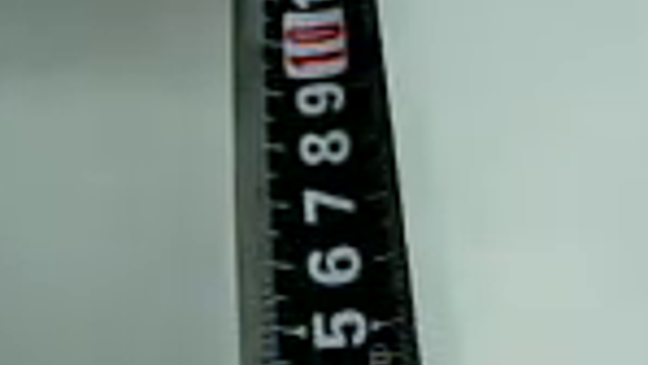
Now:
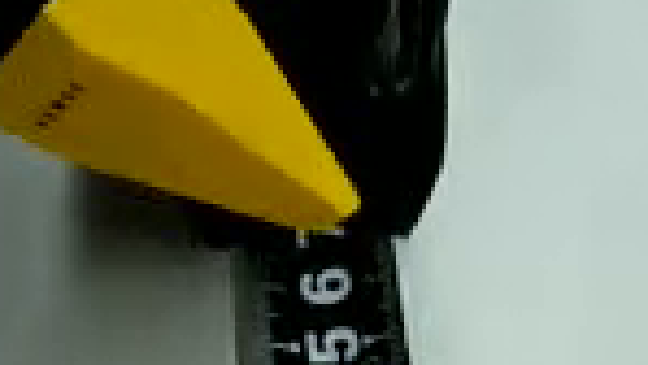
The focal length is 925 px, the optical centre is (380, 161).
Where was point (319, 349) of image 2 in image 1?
out of view
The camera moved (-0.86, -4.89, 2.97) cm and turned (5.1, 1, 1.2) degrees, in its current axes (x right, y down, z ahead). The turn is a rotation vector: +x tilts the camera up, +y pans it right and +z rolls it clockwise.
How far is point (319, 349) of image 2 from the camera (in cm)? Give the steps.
Match in image 1: out of view, so can't triangulate
Depth by eye: about 12.7 cm
